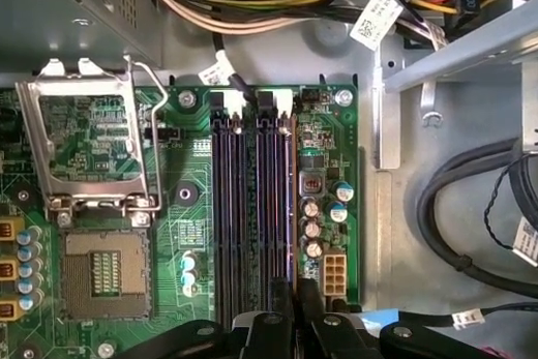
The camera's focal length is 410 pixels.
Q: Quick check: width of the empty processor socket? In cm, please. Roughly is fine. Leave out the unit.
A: 4
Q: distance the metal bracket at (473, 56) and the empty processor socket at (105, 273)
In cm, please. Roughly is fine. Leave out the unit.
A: 17
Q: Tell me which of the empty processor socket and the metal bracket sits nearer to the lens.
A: metal bracket
